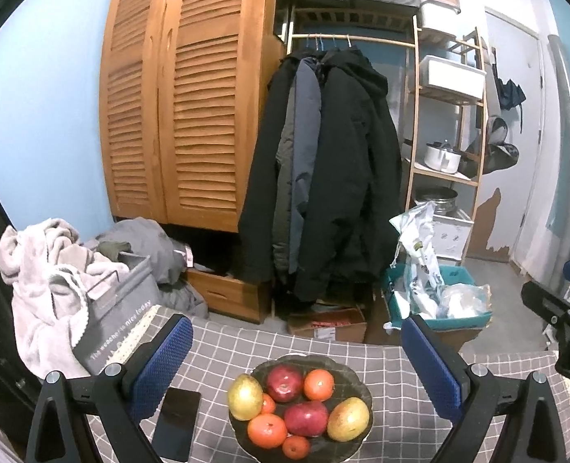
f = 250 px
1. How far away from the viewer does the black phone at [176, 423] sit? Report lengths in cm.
32 cm.
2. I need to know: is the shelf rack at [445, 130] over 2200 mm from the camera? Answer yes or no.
No.
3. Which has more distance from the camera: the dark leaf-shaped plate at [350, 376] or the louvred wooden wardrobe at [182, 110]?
The louvred wooden wardrobe.
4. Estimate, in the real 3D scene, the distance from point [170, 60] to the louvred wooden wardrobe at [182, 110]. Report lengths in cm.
21 cm.
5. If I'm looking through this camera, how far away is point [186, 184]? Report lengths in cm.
84 cm.
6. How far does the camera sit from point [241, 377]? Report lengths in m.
0.35 m.
